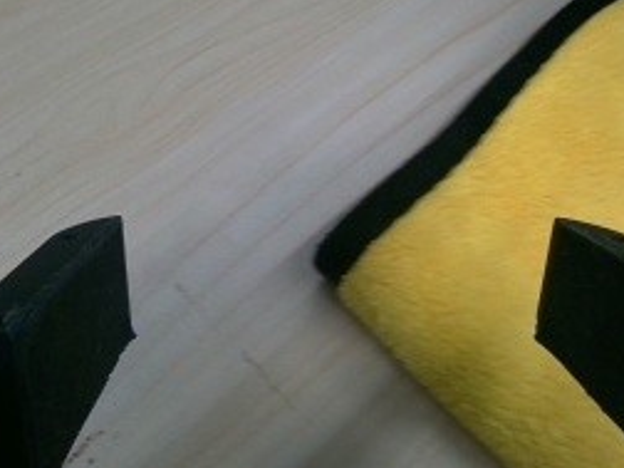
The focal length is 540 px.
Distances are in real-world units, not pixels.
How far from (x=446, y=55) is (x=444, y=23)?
16 mm

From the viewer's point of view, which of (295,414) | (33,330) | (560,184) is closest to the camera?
(33,330)

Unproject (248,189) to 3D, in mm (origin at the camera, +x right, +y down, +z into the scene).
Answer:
(-19, -14, 161)

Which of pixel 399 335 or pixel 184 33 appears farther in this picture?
pixel 184 33

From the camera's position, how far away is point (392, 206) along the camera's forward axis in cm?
14.6

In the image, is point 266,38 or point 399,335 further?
point 266,38

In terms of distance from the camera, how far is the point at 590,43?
0.602 ft

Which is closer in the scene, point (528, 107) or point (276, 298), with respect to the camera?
point (276, 298)

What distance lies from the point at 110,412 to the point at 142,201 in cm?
5.9

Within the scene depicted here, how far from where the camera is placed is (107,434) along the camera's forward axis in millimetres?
128

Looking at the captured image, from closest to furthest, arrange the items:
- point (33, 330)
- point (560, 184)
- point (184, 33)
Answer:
point (33, 330)
point (560, 184)
point (184, 33)

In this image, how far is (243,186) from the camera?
161mm

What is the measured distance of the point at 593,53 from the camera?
0.182 metres

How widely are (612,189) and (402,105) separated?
0.068 meters

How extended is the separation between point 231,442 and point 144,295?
0.146 feet

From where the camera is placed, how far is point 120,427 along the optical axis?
129mm

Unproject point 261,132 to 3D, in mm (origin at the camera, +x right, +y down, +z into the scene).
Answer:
(-16, -33, 171)

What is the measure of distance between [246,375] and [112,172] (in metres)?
0.074

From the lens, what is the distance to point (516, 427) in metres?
0.124

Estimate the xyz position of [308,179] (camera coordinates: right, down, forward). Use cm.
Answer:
(-0.1, -1.7, 16.3)

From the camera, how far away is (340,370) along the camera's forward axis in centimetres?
13.8

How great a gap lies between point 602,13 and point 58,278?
19.9cm

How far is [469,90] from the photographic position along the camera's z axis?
18.3cm
